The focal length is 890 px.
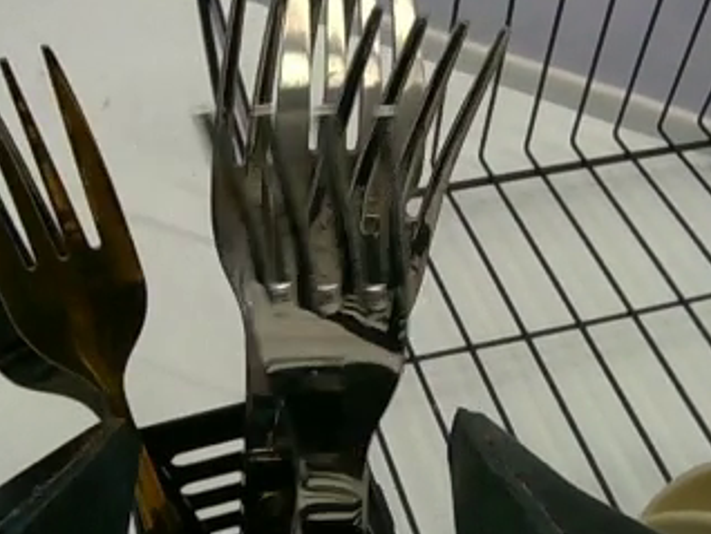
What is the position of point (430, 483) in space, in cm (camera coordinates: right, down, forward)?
(2.9, 8.6, 34.7)

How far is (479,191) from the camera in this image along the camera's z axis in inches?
18.07

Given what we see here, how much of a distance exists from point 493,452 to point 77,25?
1.659 ft

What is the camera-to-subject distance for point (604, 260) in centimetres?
43.1

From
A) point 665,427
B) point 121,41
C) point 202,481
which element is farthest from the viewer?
point 121,41

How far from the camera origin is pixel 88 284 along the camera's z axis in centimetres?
15.3

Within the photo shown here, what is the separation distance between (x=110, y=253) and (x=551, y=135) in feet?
1.240

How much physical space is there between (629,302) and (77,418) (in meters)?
0.251

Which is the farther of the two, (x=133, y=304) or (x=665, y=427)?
(x=665, y=427)

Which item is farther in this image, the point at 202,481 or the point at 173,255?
the point at 173,255

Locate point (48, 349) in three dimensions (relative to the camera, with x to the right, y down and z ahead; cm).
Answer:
(-5.3, 1.4, 15.0)

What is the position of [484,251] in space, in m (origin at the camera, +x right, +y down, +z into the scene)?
(0.061, -0.007, 0.430)

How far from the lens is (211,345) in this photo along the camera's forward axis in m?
0.393

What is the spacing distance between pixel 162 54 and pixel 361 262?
0.428 meters

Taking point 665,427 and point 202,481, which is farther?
point 665,427

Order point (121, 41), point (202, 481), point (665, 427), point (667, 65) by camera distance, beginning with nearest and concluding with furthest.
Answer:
point (202, 481)
point (665, 427)
point (667, 65)
point (121, 41)

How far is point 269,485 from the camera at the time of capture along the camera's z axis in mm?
159

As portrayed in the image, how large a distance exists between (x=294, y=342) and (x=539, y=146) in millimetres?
368

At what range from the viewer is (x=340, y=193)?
0.148 metres

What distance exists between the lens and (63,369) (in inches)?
5.93

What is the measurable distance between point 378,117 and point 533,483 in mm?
67

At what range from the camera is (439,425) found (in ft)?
1.189

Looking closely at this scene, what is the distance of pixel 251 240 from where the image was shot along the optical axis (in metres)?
0.151
